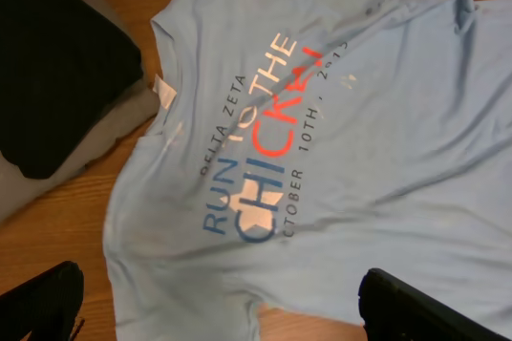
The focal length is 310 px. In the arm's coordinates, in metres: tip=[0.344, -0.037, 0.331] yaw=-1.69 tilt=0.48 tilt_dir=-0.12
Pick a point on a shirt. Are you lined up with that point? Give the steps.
Shirt: pixel (366, 140)
Where the gripper would land: (223, 198)
Error right in the picture ~ 0.200 m
Error up in the picture ~ 0.082 m
Picture right, in the arm's axes = (cos(yaw), sin(yaw)) = (cos(-1.69), sin(-1.69)) = (-0.119, -0.993)
Picture up, in the arm's axes = (-sin(yaw), cos(yaw)) = (0.993, -0.119)
Move = error right * picture right + error up * picture up = 0.200 * (-0.119, -0.993) + 0.082 * (0.993, -0.119) = (0.058, -0.208) m
Target = tip + move = (0.344, -0.037) + (0.058, -0.208) = (0.402, -0.245) m
Distance to move = sqrt(0.058**2 + (-0.208)**2) = 0.216 m
Lined up (within 0.02 m)? 0.216 >= 0.02, so no
